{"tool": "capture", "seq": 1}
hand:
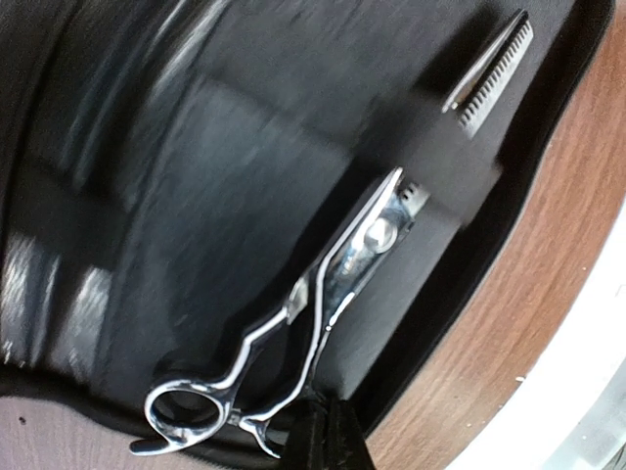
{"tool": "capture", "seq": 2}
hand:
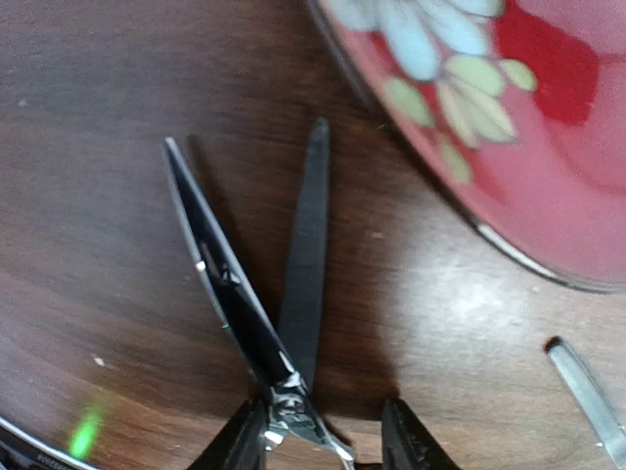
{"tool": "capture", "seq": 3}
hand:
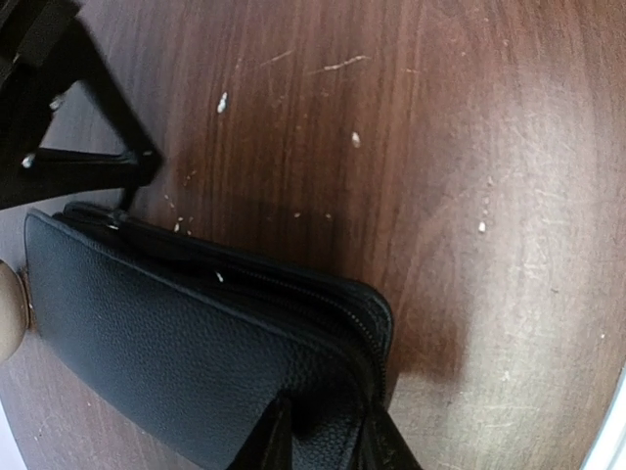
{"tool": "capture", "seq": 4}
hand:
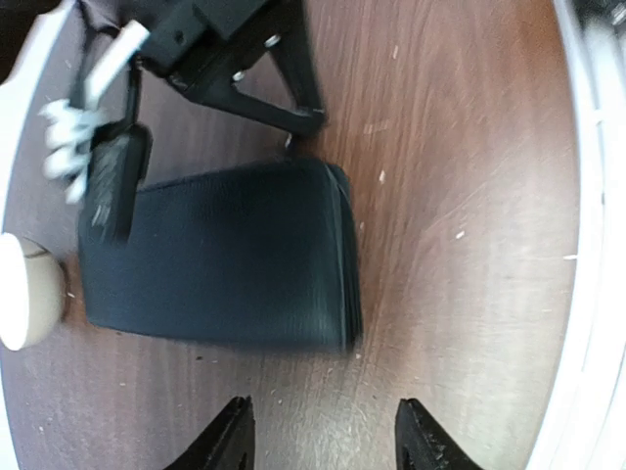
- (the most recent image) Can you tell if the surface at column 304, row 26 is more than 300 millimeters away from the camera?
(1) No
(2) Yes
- 1
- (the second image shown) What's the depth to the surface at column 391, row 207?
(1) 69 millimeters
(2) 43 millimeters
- 1
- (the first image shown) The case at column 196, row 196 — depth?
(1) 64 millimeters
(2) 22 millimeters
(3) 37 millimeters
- 1
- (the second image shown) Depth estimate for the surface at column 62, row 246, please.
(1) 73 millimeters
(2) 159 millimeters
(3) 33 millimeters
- 1
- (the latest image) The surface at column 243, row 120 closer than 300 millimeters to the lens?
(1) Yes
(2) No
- 1
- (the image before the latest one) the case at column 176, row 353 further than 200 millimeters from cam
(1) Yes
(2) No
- 2
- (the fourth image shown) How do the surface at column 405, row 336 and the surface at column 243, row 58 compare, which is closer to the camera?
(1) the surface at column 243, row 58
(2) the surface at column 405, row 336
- 1
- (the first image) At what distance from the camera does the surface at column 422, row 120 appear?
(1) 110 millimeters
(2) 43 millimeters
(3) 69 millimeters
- 3
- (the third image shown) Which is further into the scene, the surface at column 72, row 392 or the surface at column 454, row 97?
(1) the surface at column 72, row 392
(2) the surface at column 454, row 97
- 1
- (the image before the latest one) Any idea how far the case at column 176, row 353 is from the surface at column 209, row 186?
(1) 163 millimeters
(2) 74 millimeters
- 2
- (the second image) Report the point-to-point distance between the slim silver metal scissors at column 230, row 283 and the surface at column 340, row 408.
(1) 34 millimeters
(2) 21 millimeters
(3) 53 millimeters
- 3
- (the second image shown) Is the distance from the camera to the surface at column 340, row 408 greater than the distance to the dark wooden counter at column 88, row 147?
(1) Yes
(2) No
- 1
